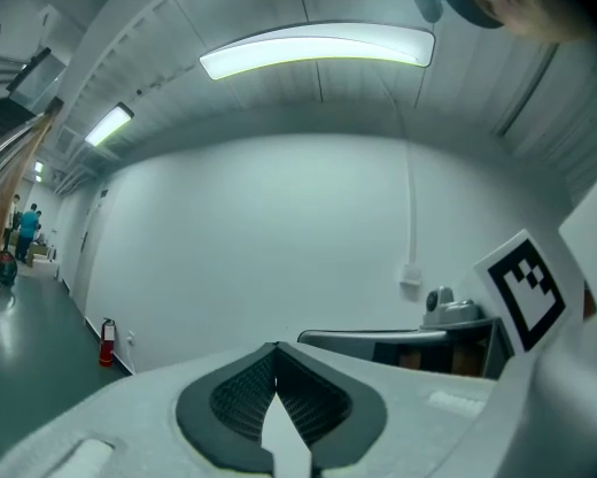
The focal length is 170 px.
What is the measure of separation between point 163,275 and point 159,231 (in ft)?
1.294

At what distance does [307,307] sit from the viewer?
2.635ft

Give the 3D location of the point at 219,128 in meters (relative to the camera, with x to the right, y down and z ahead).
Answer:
(-0.704, -1.057, 1.408)

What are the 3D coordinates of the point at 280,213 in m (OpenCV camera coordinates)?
(-0.100, -0.149, 0.988)

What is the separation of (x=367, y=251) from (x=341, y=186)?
15.25 inches

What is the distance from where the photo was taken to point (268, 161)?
3.719ft

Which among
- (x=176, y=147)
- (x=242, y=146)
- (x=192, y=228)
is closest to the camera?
(x=192, y=228)

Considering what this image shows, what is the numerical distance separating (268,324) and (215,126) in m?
1.769

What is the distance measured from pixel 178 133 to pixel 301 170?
167.8cm

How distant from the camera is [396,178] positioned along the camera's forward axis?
36.14 inches

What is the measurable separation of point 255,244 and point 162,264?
792 mm

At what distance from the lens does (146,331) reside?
928 millimetres

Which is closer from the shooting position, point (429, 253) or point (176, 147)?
point (429, 253)

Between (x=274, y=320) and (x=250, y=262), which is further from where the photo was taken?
(x=250, y=262)

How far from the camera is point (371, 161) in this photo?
981 mm

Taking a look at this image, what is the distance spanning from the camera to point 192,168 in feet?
4.296

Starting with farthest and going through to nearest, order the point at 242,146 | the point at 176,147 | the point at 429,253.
1. the point at 176,147
2. the point at 242,146
3. the point at 429,253

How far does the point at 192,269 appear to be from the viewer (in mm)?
997

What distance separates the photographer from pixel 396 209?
0.865 m

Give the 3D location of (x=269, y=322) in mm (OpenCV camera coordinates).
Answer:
(-144, 423, 812)

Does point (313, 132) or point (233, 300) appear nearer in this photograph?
point (233, 300)

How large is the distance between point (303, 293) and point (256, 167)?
2.887 feet

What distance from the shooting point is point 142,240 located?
120.0 cm
